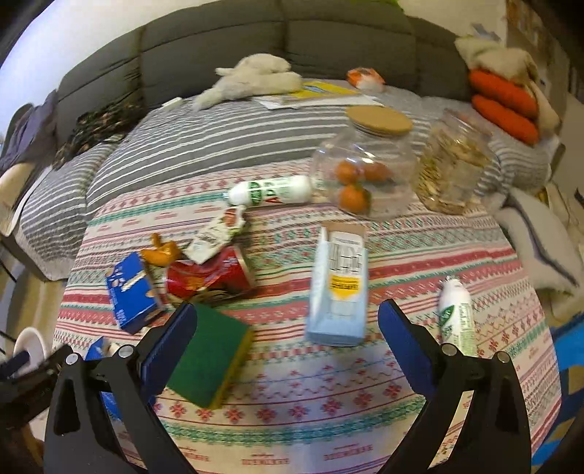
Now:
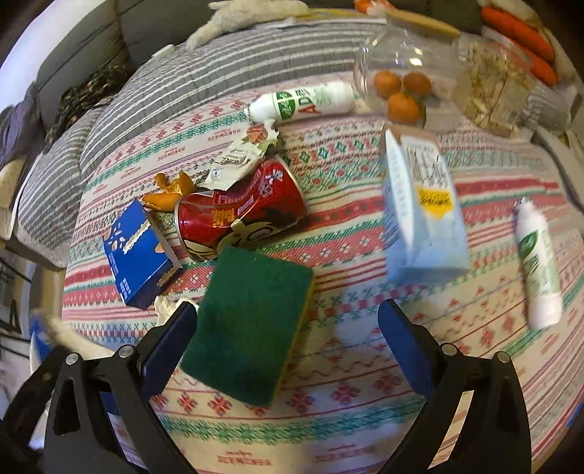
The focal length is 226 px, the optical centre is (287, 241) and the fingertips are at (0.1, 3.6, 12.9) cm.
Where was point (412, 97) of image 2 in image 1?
[365, 187]
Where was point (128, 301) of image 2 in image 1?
[122, 326]
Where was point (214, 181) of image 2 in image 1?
[194, 251]
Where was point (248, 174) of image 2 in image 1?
[216, 255]
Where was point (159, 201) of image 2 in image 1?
[153, 257]
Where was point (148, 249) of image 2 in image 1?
[141, 292]
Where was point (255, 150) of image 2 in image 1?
[226, 232]
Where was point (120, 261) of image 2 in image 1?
[120, 296]
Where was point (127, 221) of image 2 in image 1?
[127, 267]
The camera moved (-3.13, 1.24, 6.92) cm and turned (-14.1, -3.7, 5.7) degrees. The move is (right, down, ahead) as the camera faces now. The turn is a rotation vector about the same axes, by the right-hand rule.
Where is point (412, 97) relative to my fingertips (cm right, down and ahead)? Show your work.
In image 1: (365, 187)
Lens distortion: too large to triangulate
Estimated depth: about 17.6 cm
Right of the camera: about 13.4 cm
Down from the camera: about -15.3 cm
Offset = (right, down, depth) - fingertips = (13.4, -15.3, 17.6) - (0.1, 3.6, 12.9) = (13.3, -18.9, 4.7) cm
Is that point where the fingertips would close? no
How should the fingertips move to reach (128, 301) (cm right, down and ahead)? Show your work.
In image 1: (122, 326)
Lens distortion: too large to triangulate
Estimated depth: about 14.1 cm
Right of the camera: about -12.6 cm
Down from the camera: about 4.8 cm
Offset = (right, down, depth) - fingertips = (-12.6, 4.8, 14.1) - (0.1, 3.6, 12.9) = (-12.7, 1.2, 1.2) cm
Is that point where the fingertips would close? no
